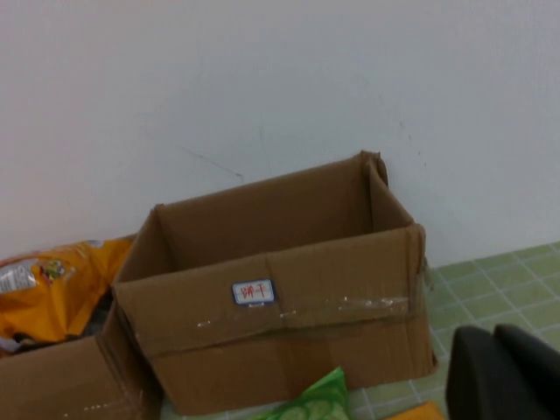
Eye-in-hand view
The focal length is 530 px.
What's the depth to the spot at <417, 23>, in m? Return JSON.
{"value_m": 0.549}
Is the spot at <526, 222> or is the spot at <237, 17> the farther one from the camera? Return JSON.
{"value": "spot at <526, 222>"}
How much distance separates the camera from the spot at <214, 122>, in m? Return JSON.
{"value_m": 0.591}
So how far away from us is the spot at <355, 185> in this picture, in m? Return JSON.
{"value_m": 0.619}
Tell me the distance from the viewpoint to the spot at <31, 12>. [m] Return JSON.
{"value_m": 0.528}
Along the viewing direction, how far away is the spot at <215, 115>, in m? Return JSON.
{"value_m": 0.587}
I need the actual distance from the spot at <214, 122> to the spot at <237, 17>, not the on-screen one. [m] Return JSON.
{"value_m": 0.113}
